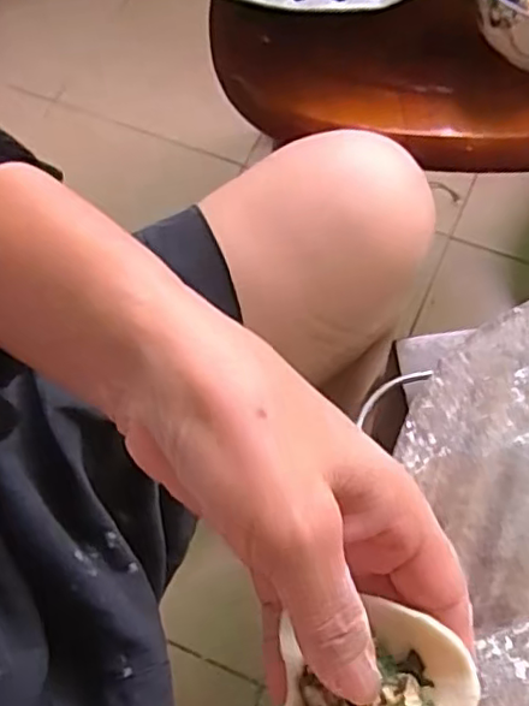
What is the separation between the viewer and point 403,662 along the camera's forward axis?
0.22 metres

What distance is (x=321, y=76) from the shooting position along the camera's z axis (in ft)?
1.80

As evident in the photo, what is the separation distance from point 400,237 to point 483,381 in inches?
3.47

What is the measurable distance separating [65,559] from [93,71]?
38.41 inches

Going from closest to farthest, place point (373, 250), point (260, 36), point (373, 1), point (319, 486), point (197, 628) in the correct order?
point (319, 486), point (373, 250), point (373, 1), point (260, 36), point (197, 628)

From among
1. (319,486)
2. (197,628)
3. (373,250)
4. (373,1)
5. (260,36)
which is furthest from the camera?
(197,628)

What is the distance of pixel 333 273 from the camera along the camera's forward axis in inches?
14.49

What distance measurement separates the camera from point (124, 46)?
118.1 cm

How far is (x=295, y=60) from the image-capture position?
548mm

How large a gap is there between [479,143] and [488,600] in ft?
1.01

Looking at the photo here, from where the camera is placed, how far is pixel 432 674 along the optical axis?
21.2 cm

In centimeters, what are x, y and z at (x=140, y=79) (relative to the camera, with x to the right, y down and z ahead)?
(-18.8, -41.1, 115.3)

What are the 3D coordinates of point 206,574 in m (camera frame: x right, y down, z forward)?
(-0.064, 0.251, 0.774)

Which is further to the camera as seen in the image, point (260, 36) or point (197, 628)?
point (197, 628)

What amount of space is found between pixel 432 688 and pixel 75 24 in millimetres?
1213

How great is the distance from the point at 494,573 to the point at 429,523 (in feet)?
0.49

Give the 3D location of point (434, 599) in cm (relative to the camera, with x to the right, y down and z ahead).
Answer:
(5.3, 7.7, 21.0)

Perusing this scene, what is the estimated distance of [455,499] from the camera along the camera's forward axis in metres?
0.35

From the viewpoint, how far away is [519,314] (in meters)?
0.39

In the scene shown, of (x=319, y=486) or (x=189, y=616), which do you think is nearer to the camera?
(x=319, y=486)

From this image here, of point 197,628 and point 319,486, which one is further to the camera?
point 197,628

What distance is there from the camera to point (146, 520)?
399 mm

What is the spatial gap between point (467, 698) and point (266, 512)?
0.10 metres
